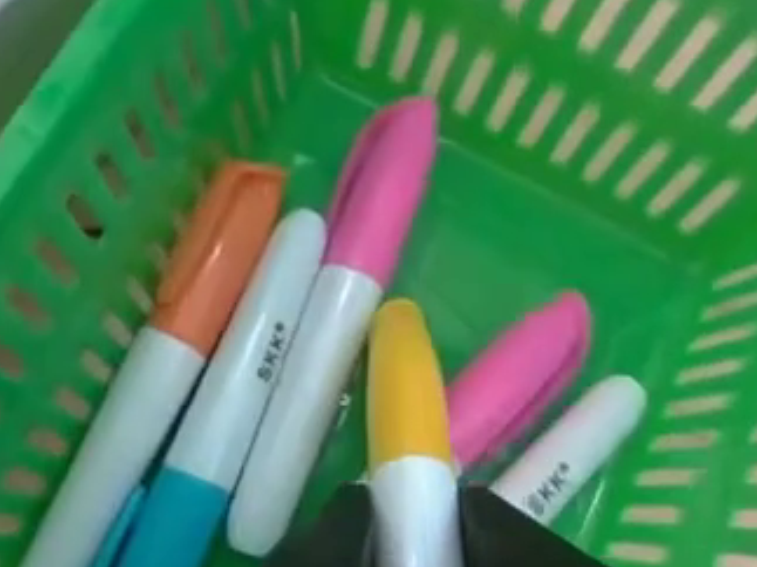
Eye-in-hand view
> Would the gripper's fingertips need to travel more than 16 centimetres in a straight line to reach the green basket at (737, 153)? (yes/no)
no
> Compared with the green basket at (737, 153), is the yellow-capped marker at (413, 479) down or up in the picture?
down
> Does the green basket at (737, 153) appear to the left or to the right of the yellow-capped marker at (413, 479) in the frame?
right
